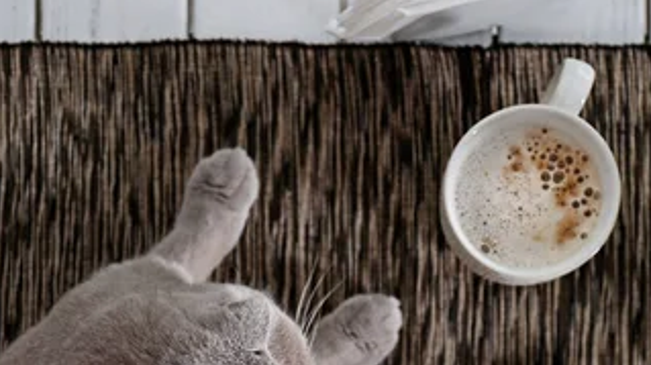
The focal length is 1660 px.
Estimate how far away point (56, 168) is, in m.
1.06
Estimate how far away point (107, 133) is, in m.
1.06
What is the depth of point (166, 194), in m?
1.06
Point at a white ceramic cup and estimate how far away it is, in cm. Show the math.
Position in the image: (566, 131)
Endpoints: (492, 280), (582, 62)
Apparent size = √((582 − 492)² + (280 − 62)²) = 236 px
Real size ≈ 13.9 cm
Depth = focal length × real size / apparent size = 1660 × 13.9 / 236 = 97.8 cm
